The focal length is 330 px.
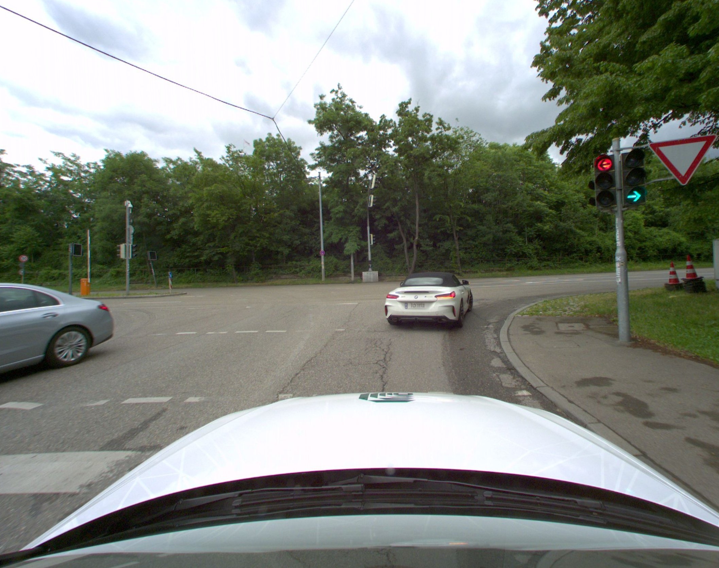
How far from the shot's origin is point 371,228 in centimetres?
3566

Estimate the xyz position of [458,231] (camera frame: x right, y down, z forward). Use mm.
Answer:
(10002, -5278, 32540)

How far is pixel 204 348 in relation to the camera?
6.72 meters

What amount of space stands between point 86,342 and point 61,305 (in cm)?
73

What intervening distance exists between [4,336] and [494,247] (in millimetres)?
32033

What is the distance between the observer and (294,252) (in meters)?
35.4

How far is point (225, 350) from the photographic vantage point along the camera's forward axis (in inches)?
256

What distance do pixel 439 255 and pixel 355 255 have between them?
8147mm

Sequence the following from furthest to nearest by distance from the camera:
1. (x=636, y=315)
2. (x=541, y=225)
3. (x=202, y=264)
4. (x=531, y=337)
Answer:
(x=202, y=264), (x=541, y=225), (x=636, y=315), (x=531, y=337)

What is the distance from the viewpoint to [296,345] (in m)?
6.65

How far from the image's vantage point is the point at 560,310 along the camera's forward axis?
8969 mm

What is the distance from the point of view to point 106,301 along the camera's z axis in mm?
6576

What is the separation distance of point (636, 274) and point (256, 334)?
28176mm

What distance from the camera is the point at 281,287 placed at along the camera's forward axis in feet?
91.8

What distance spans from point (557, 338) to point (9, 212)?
48.1 metres

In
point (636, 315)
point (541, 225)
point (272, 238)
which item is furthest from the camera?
point (272, 238)

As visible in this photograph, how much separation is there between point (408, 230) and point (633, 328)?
25562 mm

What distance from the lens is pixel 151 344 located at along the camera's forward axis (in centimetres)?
720

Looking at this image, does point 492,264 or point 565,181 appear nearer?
point 565,181

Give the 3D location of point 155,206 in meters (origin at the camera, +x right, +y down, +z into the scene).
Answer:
(-17.64, -6.71, 29.78)

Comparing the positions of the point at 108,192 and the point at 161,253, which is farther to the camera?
the point at 161,253

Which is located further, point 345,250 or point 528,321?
point 345,250

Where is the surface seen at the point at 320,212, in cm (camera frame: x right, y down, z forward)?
(-416, -769, 3584)
